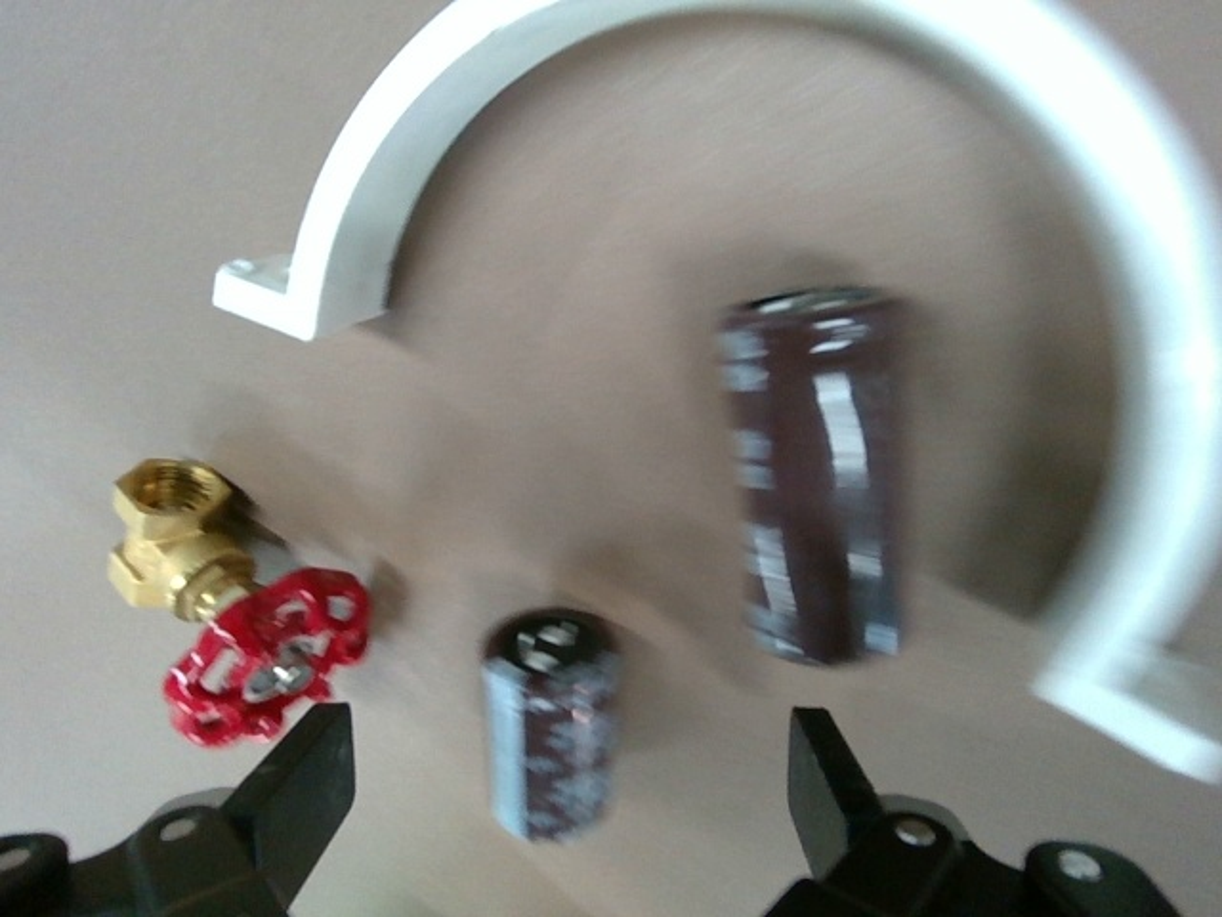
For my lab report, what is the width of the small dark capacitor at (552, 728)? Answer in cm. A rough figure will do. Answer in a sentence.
The small dark capacitor at (552, 728) is roughly 3 centimeters across.

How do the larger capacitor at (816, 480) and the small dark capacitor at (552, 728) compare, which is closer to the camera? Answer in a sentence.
Between the larger capacitor at (816, 480) and the small dark capacitor at (552, 728), the one closer to the camera is the larger capacitor.

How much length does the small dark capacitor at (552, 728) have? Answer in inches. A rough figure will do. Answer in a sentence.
The span of the small dark capacitor at (552, 728) along its longest direction is 2 inches.

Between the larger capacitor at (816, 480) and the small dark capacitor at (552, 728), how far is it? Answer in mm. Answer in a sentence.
The distance separating the small dark capacitor at (552, 728) and the larger capacitor at (816, 480) is roughly 81 millimeters.

